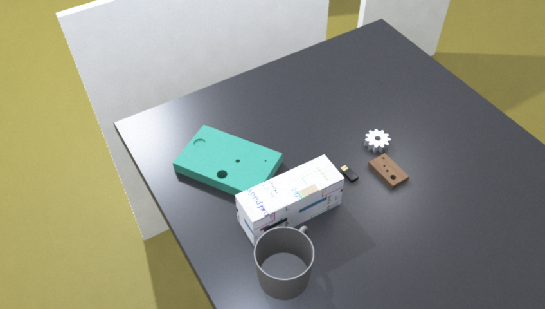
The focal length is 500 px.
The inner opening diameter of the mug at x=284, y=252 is 0.10 m.
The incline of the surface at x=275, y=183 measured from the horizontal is 0°.
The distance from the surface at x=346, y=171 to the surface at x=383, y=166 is 0.08 m.
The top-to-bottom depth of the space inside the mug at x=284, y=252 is 0.08 m.
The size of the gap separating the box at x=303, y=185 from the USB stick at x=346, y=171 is 0.05 m.
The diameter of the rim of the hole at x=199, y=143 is 0.03 m.
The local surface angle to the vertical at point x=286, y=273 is 90°.
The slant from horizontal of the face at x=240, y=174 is 0°.
